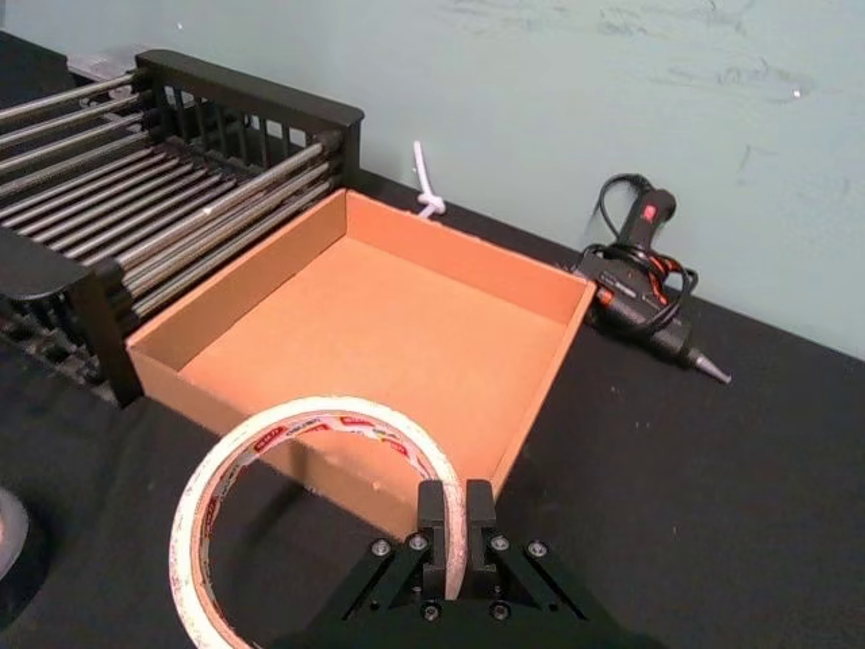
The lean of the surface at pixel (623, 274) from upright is 61°.
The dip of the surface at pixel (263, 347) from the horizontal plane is 1°.
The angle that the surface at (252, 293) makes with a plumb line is 1°.
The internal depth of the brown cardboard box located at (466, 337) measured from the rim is 3.6 centimetres.
